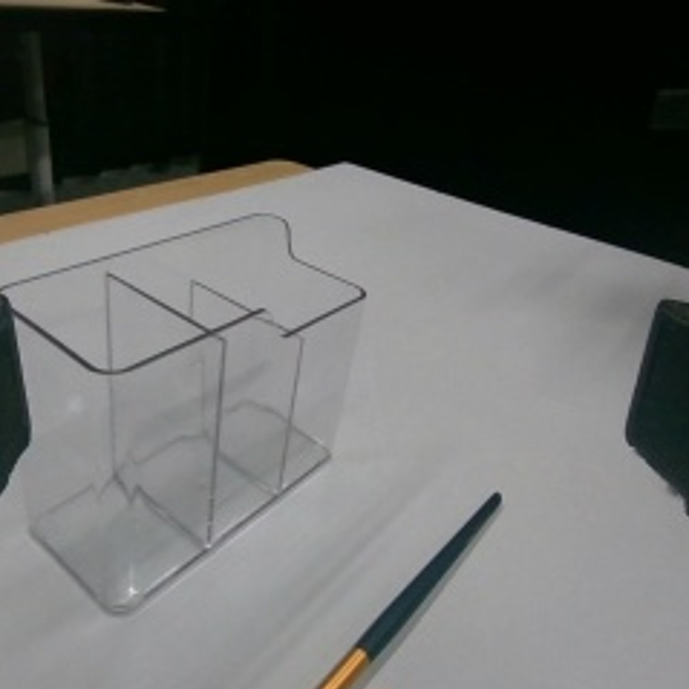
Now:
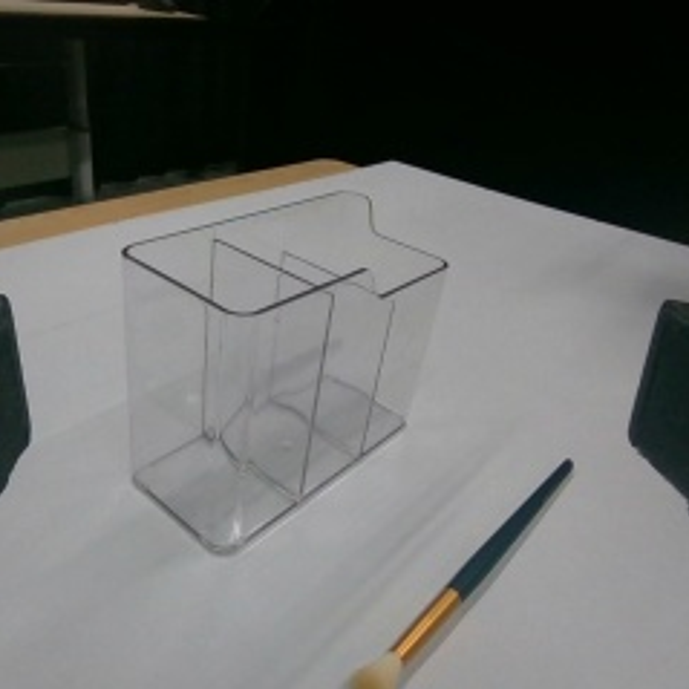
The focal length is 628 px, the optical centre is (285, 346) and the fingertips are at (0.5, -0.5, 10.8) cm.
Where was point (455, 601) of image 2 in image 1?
[363, 662]
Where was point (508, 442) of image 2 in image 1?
[439, 473]
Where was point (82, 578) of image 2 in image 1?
out of view
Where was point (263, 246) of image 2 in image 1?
[167, 277]
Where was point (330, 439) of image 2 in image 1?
[248, 476]
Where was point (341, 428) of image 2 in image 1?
[260, 464]
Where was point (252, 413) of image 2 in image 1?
[165, 450]
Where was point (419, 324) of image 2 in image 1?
[336, 357]
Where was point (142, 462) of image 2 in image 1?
[42, 509]
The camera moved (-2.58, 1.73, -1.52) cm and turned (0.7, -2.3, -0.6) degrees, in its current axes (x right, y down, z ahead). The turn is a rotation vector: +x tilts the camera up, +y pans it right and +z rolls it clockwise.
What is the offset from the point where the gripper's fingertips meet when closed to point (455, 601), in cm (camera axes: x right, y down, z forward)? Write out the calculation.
Same point in image 1: (363, 662)
Lens distortion: small
With the camera's turn undone = (363, 662) rotated by (-0.7, 2.3, 0.6) degrees = (386, 674)
Disparity in y = 674 - 601 = 73 px
Pixels from centre = 674 - 346 = 328 px
Depth = (focal length · move down - pixels from centre · move ahead) / disparity = (628 · 1.73 - 328 · (-1.52)) / 73 = (1086.44 - (-498.56)) / 73 = 1585 / 73 = 21.7 cm
Right of the camera = (x - centre x) · depth / focal length = (455 - 285) · 21.7 / 628 = 5.9 cm
Down from the camera = (y - centre y) · depth / focal length = (601 - 346) · 21.7 / 628 = 8.8 cm
From the fingertips = (right, down, depth) - fingertips = (5.9, 8.8, 21.7) - (0.5, -0.5, 10.8) = (5.4, 9.3, 10.9) cm
If I closed now, would that point be between the fingertips? no
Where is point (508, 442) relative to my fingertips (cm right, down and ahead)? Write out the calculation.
Same point in image 1: (439, 473)
Lens distortion: small
With the camera's turn undone = (439, 473) rotated by (-0.7, 2.3, 0.6) degrees = (465, 484)
Disparity in x = 465 - 508 = -43 px
Pixels from centre = 465 - 285 = 180 px
Depth = (focal length · move right - pixels from centre · move ahead) / disparity = (628 · (-2.58) - 180 · (-1.52)) / (-43) = (-1620.24 - (-273.6)) / (-43) = -1346.64 / (-43) = 31.3 cm
Right of the camera = (x - centre x) · depth / focal length = (508 - 285) · 31.3 / 628 = 11.1 cm
Down from the camera = (y - centre y) · depth / focal length = (442 - 346) · 31.3 / 628 = 4.8 cm
From the fingertips = (right, down, depth) - fingertips = (11.1, 4.8, 31.3) - (0.5, -0.5, 10.8) = (10.6, 5.3, 20.5) cm
If I closed now, would that point be between the fingertips? no
